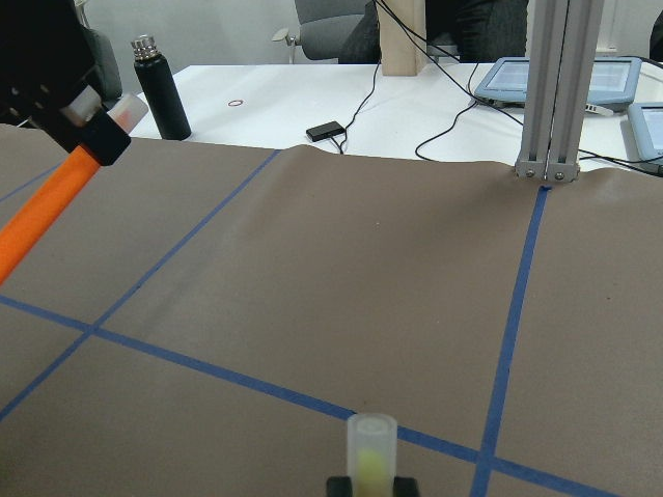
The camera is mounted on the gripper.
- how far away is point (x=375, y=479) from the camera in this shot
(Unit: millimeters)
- About 151 mm
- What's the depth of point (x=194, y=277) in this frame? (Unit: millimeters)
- About 547 mm
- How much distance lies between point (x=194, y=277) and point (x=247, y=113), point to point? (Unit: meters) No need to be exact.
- About 0.76 m
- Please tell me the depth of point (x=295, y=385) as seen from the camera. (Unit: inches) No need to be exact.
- About 16 in
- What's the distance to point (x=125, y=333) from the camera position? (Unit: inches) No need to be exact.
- About 19 in
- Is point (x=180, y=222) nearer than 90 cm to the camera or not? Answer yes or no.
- Yes
